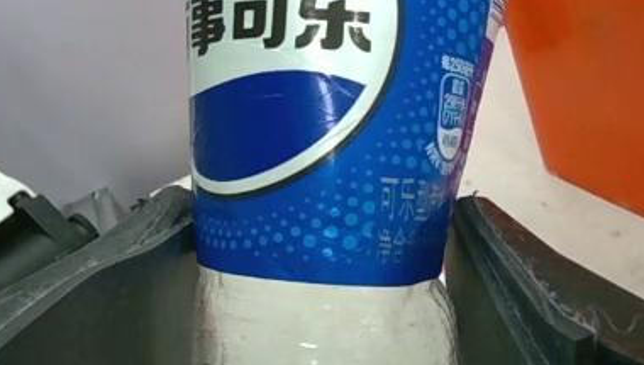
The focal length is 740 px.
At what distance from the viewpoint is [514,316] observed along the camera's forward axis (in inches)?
3.91

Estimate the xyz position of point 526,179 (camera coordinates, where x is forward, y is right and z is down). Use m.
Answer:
(0.588, 0.164, -0.003)

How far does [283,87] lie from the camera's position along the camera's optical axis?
0.110 meters

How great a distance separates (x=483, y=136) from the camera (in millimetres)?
655

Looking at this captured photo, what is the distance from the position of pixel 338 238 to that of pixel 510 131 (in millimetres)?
562

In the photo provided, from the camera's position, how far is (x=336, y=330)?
0.380 feet

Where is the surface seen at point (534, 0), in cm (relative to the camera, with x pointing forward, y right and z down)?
(47.4, 14.1, -12.0)

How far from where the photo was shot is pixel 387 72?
0.110m

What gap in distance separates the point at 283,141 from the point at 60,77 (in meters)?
0.654

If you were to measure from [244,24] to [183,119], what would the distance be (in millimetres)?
680

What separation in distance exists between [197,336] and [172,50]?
0.647m

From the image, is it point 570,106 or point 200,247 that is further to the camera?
point 570,106

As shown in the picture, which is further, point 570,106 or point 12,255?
point 570,106

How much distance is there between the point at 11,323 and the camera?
0.271 feet

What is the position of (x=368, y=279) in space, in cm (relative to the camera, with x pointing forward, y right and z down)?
(11.5, 0.7, 1.5)

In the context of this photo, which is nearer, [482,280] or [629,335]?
[629,335]

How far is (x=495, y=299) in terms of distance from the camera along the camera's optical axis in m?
0.108

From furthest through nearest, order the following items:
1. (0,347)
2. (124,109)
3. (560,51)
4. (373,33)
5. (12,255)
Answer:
(124,109) → (560,51) → (12,255) → (373,33) → (0,347)

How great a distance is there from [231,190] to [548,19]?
40.8cm

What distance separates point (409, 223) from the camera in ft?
0.383

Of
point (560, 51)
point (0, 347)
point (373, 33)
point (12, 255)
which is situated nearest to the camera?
point (0, 347)

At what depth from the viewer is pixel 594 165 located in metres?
0.527

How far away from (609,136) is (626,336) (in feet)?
1.473
